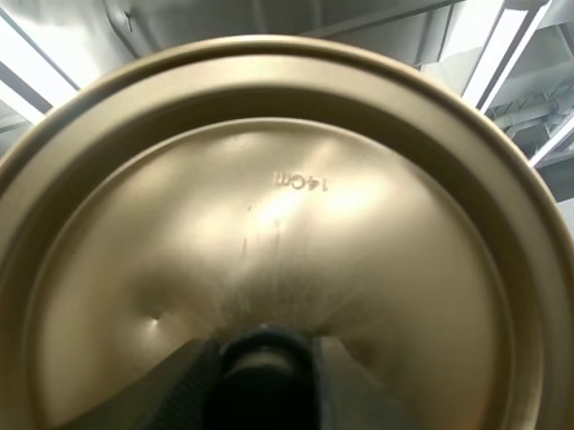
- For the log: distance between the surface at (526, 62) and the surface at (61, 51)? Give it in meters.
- 2.894 meters
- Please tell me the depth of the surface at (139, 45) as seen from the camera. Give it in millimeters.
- 2080 millimeters
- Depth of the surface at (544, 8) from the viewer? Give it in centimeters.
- 196.6 centimeters
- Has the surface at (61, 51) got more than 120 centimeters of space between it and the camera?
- yes
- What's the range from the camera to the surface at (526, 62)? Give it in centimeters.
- 338.8 centimeters
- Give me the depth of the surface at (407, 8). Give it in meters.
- 2.159 meters
